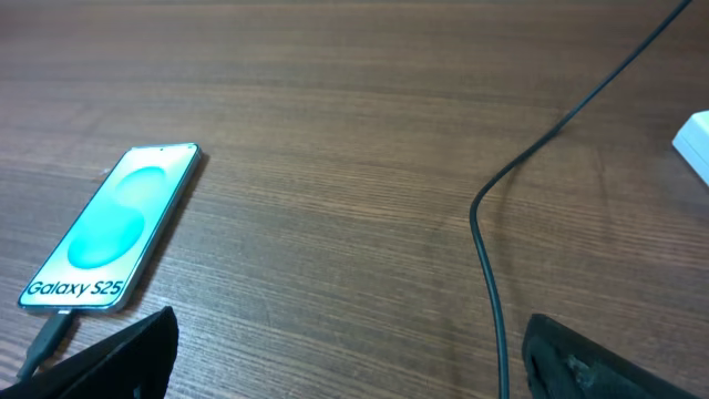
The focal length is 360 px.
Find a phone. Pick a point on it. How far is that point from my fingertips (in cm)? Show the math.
Where the fingertips would meet: at (350, 330), depth ≈ 9.5 cm
Phone: at (86, 276), depth ≈ 21.4 cm
Ahead = object depth − fingertip depth = 21.4 − 9.5 = 11.9 cm
Right of the fingertips ≈ -15.9 cm
Down from the fingertips ≈ 1.2 cm
Straight-line distance = √(ahead² + right² + down²) = √(11.9² + (-15.9)² + 1.2²) = 19.9 cm
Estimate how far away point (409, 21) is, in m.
0.440
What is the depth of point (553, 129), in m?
0.273
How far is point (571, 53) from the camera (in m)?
0.352
